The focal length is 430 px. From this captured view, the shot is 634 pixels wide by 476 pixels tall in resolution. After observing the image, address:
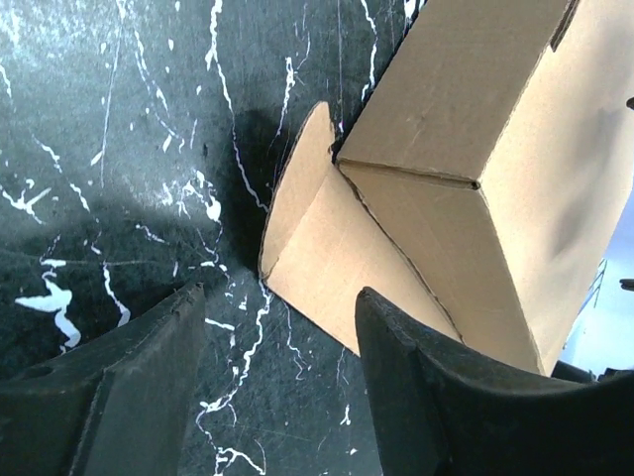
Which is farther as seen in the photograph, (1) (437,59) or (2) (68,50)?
(1) (437,59)

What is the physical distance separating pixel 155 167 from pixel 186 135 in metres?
0.014

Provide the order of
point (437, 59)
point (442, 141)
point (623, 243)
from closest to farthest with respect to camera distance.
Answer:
point (442, 141)
point (437, 59)
point (623, 243)

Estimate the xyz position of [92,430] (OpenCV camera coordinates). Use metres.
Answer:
(-0.033, 0.029, 0.060)

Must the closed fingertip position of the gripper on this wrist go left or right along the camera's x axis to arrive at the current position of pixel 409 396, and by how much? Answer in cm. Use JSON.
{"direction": "right", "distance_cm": 3.2}

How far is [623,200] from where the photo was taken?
1.139 ft

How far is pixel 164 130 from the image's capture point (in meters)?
0.125

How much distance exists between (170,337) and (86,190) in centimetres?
4.7

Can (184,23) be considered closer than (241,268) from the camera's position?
Yes

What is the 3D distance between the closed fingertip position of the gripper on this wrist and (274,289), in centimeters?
2.2

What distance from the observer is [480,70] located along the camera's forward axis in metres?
0.163

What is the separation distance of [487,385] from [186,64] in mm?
114

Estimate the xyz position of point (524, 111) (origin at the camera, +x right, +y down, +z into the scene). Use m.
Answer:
(0.072, -0.044, 0.153)

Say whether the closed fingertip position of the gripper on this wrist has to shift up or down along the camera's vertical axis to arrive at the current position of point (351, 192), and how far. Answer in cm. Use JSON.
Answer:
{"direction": "up", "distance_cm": 3.9}

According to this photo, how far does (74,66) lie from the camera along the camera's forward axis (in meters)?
0.103

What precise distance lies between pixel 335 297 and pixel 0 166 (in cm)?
14.4

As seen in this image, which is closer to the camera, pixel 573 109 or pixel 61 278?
pixel 61 278

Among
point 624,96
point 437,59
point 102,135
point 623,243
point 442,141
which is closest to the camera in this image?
point 102,135

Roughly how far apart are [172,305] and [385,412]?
6.1cm

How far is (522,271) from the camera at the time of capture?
0.661 ft

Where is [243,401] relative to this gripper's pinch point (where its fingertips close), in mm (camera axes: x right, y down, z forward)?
(-18, 51, 33)

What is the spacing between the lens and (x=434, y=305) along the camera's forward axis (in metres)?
0.293

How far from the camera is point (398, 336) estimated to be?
9.6 cm

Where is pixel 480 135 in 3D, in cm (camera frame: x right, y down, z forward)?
(5.5, -3.5, 14.9)

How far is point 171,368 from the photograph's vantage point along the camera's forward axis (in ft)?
0.343

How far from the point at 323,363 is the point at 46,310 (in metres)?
0.139

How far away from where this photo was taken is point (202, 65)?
0.421 ft
